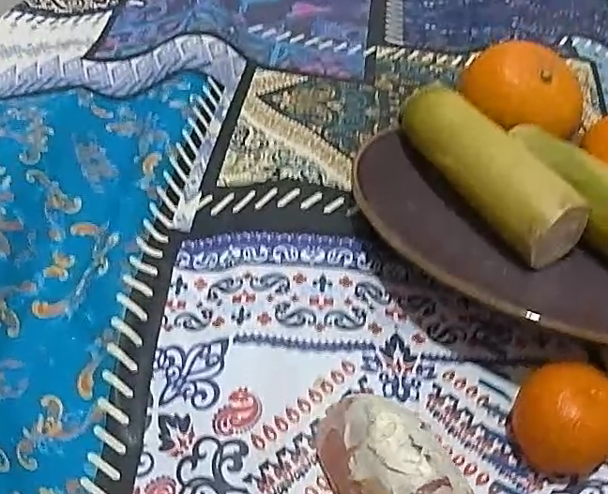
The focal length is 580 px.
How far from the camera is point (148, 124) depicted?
0.290 meters

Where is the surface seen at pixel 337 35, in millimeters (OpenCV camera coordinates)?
(17, -154, 399)

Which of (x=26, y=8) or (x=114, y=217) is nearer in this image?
(x=114, y=217)

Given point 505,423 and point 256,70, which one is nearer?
point 505,423

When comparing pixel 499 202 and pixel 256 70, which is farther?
pixel 256 70

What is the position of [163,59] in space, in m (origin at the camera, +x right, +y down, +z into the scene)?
(-0.088, -0.116, 0.333)

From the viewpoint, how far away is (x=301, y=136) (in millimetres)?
301

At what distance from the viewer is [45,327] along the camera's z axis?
8.34 inches

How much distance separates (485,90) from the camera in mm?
274

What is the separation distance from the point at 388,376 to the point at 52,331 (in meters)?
0.131

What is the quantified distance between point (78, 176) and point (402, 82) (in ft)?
0.673

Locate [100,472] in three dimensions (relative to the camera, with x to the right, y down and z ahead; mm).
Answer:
(-70, 69, 173)

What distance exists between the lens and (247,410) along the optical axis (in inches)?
7.18

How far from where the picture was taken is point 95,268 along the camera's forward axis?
22.6 cm

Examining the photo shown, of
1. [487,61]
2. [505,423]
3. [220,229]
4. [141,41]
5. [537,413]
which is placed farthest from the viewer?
[141,41]

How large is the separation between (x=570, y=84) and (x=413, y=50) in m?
0.144

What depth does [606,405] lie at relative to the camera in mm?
155

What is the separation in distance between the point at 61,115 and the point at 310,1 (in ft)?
0.733

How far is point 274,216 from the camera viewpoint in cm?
24.7

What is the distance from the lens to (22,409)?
18.5cm

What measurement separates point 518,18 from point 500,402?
34.7 cm

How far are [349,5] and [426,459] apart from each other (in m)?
0.398

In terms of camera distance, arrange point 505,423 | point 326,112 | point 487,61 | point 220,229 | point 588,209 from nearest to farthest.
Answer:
1. point 505,423
2. point 588,209
3. point 220,229
4. point 487,61
5. point 326,112
